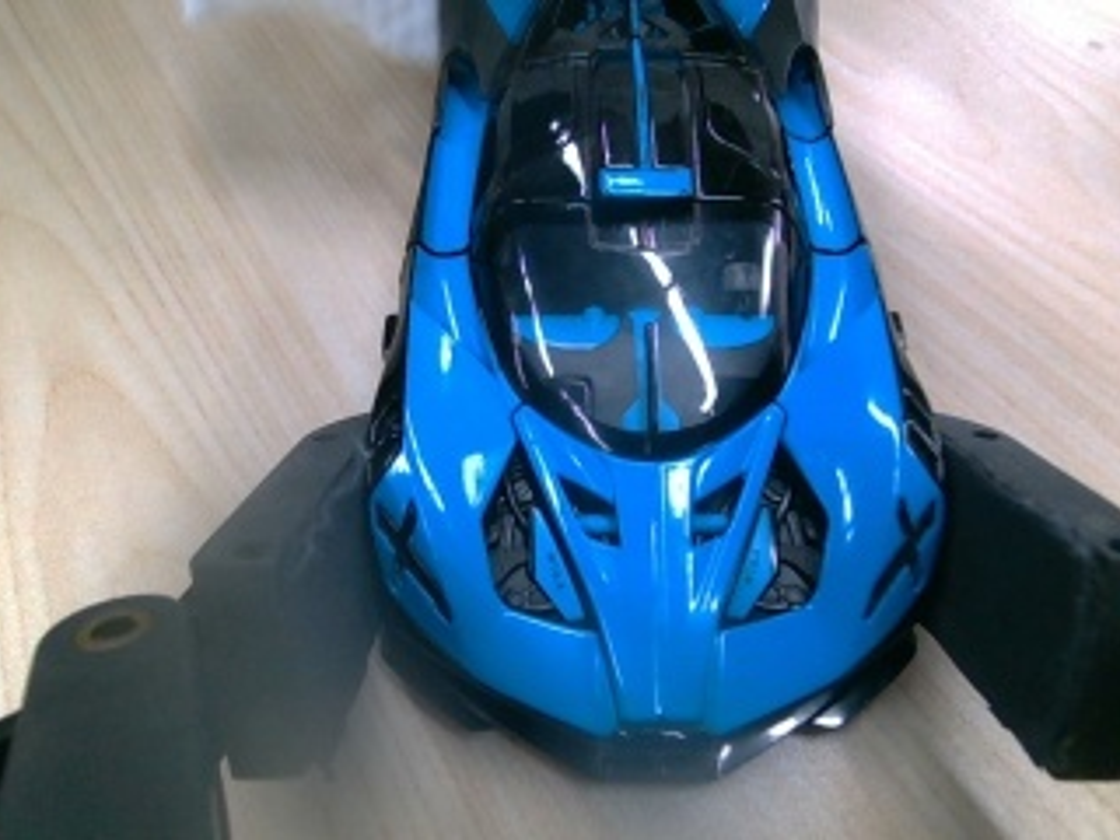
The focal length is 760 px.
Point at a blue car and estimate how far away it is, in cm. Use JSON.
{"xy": [656, 498], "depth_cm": 7.6}
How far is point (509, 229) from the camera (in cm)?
8.8
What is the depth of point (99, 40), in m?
0.17
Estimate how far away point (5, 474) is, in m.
0.12
